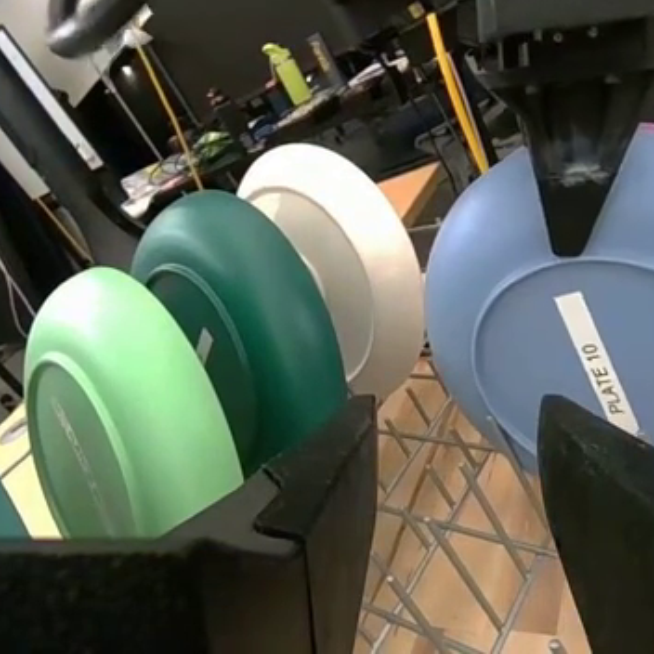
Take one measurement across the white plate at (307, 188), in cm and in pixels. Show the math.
Actual size ≈ 19.1 cm
Edge pixels: (284, 147), (411, 365)
Apparent size = √((411 - 284)² + (365 - 147)²) = 252 px
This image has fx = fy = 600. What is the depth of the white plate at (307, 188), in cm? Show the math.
Distance = focal length · actual size / apparent size = 600 · 19.1 / 252 = 45.5 cm
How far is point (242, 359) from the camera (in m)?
0.358
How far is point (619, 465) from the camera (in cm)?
7.7
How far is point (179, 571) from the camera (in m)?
0.034
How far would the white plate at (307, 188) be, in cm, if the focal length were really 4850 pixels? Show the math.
Distance = focal length · actual size / apparent size = 4850 · 19.1 / 252 = 367.6 cm
